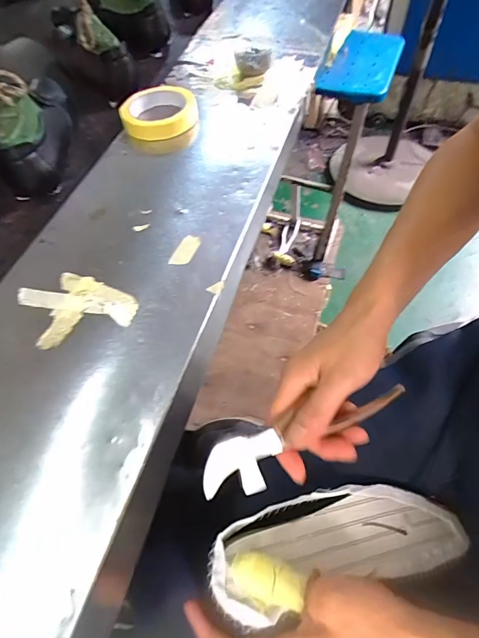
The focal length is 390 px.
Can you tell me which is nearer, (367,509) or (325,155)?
(367,509)

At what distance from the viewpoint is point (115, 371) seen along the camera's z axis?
0.342 m

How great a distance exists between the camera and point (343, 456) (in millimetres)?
327

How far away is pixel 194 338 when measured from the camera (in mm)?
360

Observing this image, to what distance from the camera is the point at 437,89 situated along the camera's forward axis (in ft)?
5.650

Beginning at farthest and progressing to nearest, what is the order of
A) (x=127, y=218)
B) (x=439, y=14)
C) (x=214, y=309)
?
(x=439, y=14) → (x=127, y=218) → (x=214, y=309)

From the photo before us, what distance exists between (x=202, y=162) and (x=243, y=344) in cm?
60.9

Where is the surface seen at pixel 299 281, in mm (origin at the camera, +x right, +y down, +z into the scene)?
(180, -111, 1175)

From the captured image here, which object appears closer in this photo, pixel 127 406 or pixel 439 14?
pixel 127 406

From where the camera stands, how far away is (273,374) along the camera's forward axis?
1.002 metres

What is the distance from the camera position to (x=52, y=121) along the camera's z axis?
0.569 meters

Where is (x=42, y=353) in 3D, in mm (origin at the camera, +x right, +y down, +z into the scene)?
(-178, 31, 358)

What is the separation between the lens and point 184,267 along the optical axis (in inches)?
16.13

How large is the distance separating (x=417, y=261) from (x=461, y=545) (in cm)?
26.8

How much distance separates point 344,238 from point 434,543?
1.247 meters

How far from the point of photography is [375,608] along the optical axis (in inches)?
10.63

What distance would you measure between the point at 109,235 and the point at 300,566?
1.206 feet

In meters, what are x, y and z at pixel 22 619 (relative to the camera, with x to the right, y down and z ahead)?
(-0.138, 0.192, 0.252)

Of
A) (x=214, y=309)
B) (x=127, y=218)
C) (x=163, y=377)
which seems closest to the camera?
(x=163, y=377)

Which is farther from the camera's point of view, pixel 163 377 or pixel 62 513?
pixel 163 377

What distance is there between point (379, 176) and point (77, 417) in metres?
1.565

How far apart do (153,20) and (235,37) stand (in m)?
0.172

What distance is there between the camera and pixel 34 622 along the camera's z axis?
0.819ft
